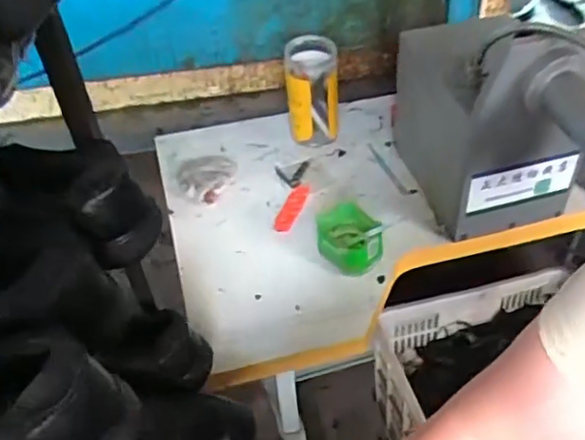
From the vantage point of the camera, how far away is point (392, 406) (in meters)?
1.465

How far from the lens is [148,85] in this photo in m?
1.385

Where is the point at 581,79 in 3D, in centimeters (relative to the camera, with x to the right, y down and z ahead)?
(35.3, -16.8, 74.4)

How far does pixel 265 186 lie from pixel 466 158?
394 mm

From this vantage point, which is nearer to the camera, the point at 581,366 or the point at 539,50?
the point at 581,366

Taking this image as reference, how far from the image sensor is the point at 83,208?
1.786ft

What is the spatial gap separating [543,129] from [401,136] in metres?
0.345

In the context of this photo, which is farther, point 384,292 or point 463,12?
point 463,12

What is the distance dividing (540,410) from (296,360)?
531 millimetres

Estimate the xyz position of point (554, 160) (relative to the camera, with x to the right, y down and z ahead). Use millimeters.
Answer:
(382, -85, 881)

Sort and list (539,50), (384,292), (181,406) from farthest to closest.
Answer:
(384,292)
(539,50)
(181,406)

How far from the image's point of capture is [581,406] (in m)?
0.303

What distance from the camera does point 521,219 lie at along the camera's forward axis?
0.961 m

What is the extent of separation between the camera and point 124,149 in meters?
1.312

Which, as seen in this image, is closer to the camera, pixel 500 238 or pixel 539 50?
pixel 539 50

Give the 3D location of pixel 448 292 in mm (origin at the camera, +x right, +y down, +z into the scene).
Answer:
(380, 177, 1453)

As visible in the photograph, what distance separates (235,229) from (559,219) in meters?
0.543

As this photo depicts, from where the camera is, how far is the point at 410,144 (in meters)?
1.152

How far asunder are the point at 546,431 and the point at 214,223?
760 mm

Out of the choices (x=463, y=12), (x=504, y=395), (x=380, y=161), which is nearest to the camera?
(x=504, y=395)

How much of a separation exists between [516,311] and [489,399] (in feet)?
4.257

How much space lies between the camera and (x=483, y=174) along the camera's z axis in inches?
33.67

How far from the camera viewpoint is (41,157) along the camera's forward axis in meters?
0.564
